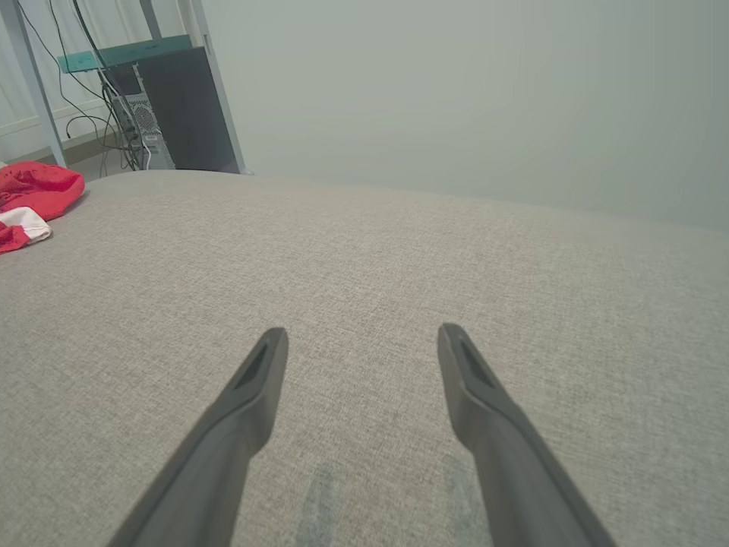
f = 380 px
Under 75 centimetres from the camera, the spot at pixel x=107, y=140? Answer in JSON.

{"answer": false}

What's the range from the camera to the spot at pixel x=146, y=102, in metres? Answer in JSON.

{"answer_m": 1.076}

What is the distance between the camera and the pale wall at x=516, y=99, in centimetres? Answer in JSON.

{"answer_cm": 54.0}

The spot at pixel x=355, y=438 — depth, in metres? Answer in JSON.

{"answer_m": 0.147}

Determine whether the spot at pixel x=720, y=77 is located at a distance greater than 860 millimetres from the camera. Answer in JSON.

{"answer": false}

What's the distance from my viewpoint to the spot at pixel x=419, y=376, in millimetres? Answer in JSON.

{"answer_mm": 169}

